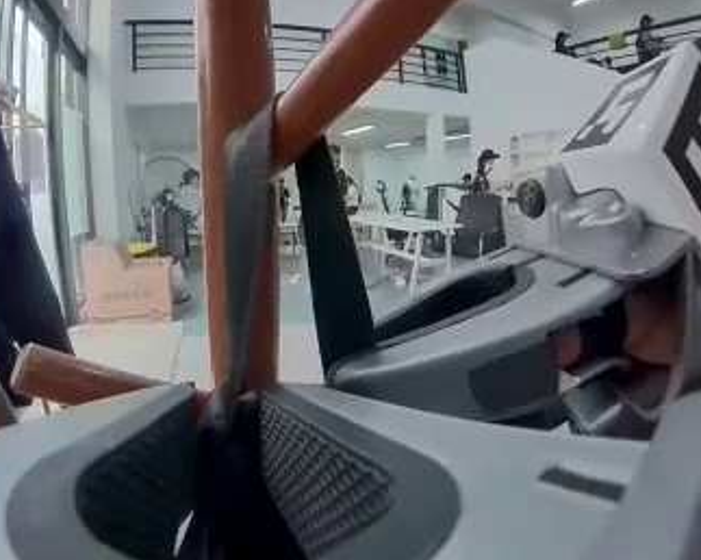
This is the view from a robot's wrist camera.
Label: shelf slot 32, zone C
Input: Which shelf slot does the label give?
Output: Slot 32
Input: For this image, determine the depth of point x=406, y=283. I need it in millimeters.
Output: It's roughly 3792 mm from the lens.
Input: Measure the straight-line distance from point x=231, y=90 to the pole at pixel x=228, y=3. I need it in millimeters.
Output: It comes to 37 mm.
Input: For this image, determine the depth of point x=61, y=324. I need it in millimeters.
Output: 470 mm, roughly.
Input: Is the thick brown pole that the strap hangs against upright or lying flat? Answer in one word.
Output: Upright
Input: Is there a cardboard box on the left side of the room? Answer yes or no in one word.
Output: Yes
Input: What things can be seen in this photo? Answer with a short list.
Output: Brown poles, dark straps, grey gripper parts, a cardboard box, white tables, a chair, people, railings
Input: Would the pole at pixel x=228, y=3 be more than 200 mm from the camera in this shot?
Output: no
